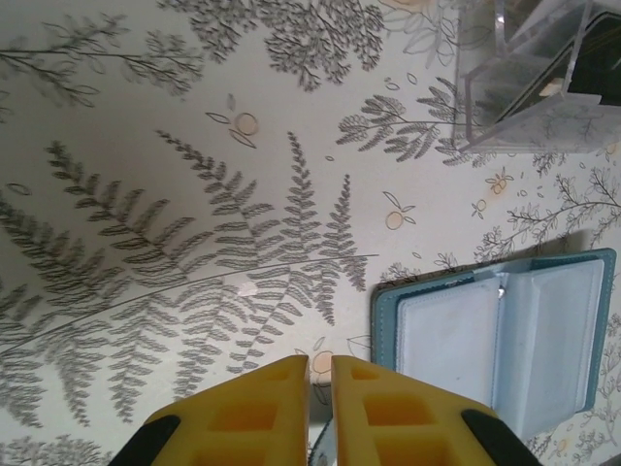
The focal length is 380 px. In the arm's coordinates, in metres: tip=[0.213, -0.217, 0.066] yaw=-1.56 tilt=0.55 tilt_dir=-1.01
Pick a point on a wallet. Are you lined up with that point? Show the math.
Wallet: at (507, 335)
Spot straight below the gripper: (253, 305)
Gap right in the image ≈ 0.131 m
Gap up in the image ≈ -0.036 m
Image right, in the arm's axes = (cos(yaw), sin(yaw)) = (cos(-1.56), sin(-1.56)) = (0.011, -1.000)
Image up, in the arm's axes = (-sin(yaw), cos(yaw)) = (1.000, 0.011)
Move = gap right × image right + gap up × image up = 0.131 × (0.011, -1.000) + (-0.036) × (1.000, 0.011) = (-0.035, -0.131) m
New position = tip + move = (0.213, -0.217) + (-0.035, -0.131) = (0.178, -0.348) m
Length of the move = √((-0.035)² + (-0.131)²) = 0.136 m
Lined up (within 0.02 m)? 0.136 ≥ 0.02, so no
